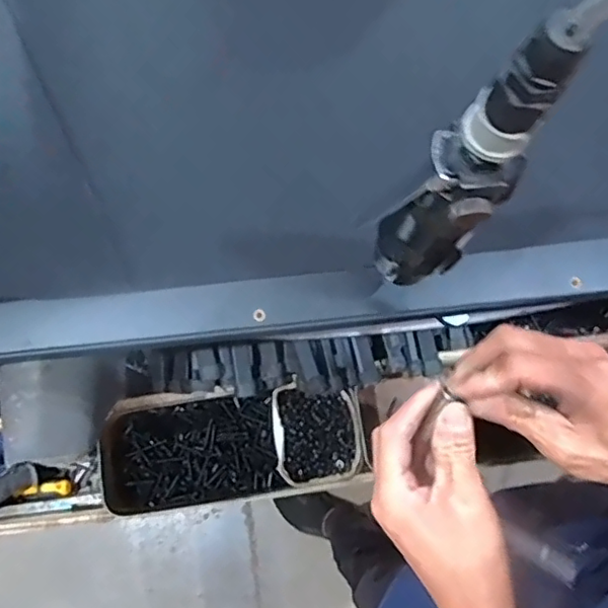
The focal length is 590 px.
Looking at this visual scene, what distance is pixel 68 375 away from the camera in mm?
531

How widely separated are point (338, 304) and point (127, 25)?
31.0 cm

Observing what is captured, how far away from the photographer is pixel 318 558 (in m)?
1.288

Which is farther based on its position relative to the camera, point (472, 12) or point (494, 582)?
point (472, 12)

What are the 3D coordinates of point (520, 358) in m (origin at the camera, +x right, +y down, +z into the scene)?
(0.129, 0.032, 0.351)

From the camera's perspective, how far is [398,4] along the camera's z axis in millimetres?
523

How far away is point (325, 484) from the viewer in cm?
71.3

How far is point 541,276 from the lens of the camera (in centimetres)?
47.8

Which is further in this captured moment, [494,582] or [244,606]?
[244,606]

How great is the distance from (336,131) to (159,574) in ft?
3.610

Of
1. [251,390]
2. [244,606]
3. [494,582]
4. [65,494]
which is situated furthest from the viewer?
[244,606]

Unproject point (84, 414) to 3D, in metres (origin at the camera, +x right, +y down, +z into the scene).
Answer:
(-0.196, 0.099, 0.527)

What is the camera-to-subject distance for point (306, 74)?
54.8cm

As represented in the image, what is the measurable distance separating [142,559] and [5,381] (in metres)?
0.908

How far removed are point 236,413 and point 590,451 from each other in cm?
47.7

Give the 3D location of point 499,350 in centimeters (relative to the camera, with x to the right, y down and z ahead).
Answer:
(12.3, 2.9, 37.1)

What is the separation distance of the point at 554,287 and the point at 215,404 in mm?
443

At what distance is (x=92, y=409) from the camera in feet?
1.757

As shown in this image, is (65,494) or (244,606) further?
(244,606)

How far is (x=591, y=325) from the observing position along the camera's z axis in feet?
2.737

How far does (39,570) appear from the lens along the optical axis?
1.358m

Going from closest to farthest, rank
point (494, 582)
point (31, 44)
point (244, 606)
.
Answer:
point (494, 582) → point (31, 44) → point (244, 606)

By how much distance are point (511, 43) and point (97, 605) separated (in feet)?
4.682
